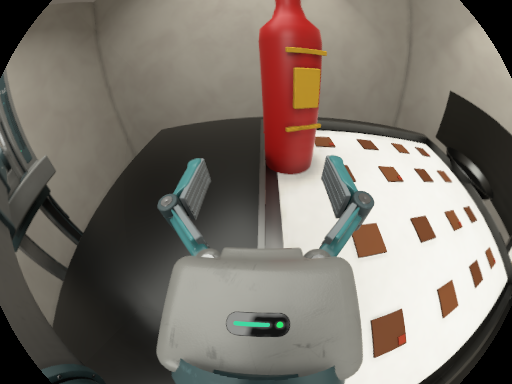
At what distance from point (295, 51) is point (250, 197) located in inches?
9.08

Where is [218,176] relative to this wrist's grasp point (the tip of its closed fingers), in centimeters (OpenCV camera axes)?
(-8.2, -1.1, 19.7)

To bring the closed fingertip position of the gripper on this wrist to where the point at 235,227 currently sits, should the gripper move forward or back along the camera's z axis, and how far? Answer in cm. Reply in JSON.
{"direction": "forward", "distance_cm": 11.0}

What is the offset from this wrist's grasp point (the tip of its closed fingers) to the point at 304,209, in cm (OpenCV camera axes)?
(6.3, 4.5, 10.2)

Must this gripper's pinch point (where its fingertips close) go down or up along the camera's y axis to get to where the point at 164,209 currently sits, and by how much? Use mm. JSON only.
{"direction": "down", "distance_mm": 31}

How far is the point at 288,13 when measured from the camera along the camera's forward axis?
12.5 centimetres

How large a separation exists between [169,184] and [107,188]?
1969 millimetres

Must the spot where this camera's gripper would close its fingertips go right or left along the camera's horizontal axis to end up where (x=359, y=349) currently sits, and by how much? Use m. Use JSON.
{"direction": "right", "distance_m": 0.025}

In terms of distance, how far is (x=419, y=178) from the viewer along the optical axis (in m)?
0.263

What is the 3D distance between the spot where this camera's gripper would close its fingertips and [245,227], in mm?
133

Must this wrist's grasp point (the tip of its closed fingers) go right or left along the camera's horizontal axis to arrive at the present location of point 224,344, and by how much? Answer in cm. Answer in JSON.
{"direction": "left", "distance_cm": 1.7}

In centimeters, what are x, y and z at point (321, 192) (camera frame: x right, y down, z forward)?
(10.5, 0.1, 25.7)

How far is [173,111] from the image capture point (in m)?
1.582

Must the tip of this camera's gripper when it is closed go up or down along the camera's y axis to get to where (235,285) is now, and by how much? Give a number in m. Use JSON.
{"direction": "down", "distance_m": 0.051}

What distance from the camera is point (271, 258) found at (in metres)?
0.059

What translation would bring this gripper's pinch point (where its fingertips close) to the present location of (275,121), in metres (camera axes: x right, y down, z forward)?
(0.022, -0.084, 0.099)

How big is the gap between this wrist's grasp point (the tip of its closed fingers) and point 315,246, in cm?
12.5

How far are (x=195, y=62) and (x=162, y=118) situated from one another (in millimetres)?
764

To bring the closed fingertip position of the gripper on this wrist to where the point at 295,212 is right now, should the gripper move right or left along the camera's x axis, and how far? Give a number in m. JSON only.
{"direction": "right", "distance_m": 0.049}

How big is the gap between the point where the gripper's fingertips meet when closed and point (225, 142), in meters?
0.330
